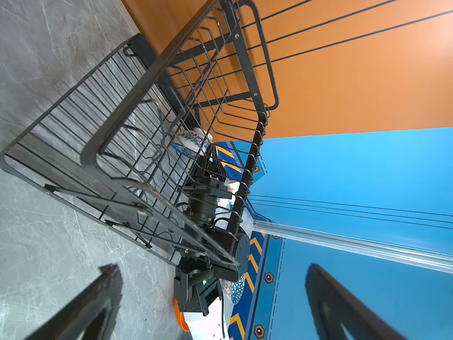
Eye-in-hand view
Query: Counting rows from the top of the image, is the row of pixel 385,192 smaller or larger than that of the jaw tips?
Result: smaller
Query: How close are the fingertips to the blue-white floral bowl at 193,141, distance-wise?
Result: about 324 mm
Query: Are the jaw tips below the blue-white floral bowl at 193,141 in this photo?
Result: yes
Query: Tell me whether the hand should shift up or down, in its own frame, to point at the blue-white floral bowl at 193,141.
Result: down
